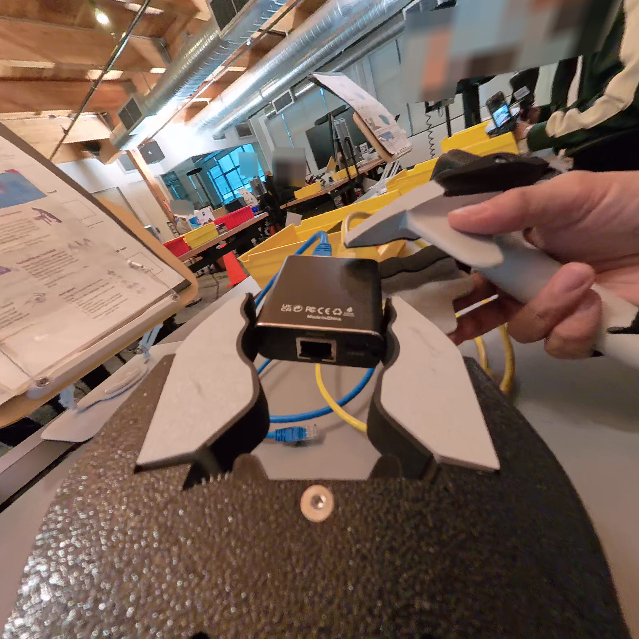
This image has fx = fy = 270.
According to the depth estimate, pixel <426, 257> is 0.178 meters from the camera.
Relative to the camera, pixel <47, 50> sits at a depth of 3.143 meters.
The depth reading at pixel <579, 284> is 0.120 meters.
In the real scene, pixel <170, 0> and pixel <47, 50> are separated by 1.565 meters, point to point.
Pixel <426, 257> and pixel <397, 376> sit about 0.124 meters from each other.
